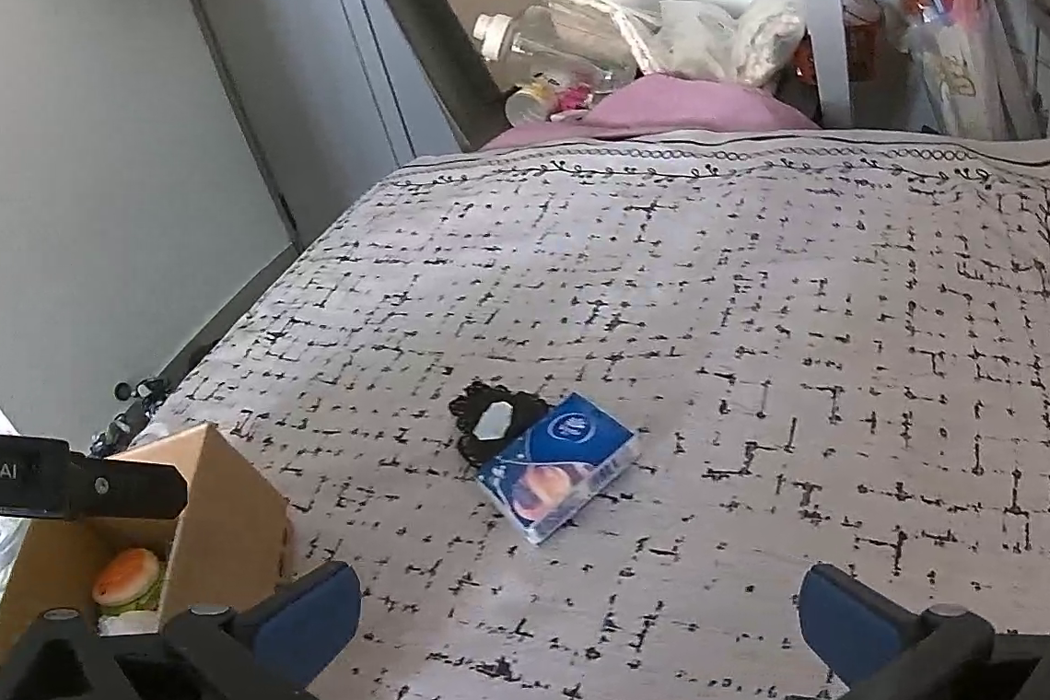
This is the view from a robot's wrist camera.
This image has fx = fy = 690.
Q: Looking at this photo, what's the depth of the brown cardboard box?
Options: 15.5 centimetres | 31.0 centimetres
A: 31.0 centimetres
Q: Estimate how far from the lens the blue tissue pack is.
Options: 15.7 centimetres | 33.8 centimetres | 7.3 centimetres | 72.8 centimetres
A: 33.8 centimetres
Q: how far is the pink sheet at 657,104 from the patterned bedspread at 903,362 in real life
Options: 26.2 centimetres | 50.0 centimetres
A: 50.0 centimetres
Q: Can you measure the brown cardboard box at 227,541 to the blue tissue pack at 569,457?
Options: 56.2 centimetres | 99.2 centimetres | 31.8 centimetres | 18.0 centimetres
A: 18.0 centimetres
